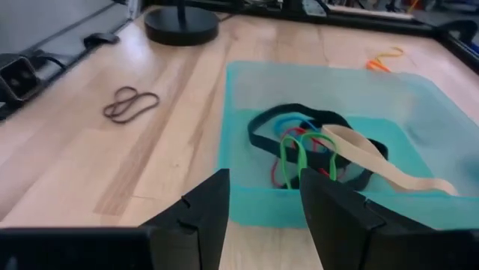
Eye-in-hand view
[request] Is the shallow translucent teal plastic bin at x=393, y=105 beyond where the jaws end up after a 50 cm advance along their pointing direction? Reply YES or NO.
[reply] NO
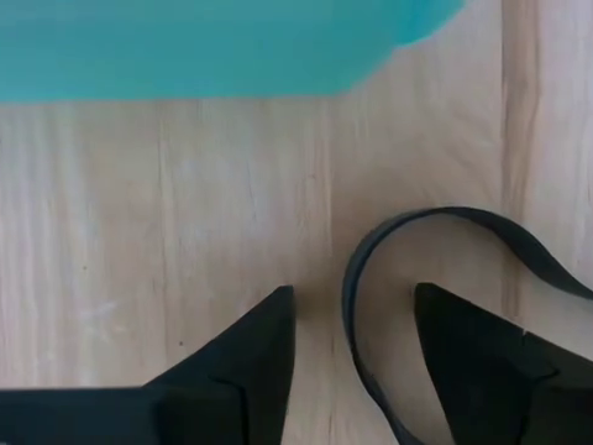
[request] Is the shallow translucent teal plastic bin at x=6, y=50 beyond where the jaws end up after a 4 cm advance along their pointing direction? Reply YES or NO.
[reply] NO
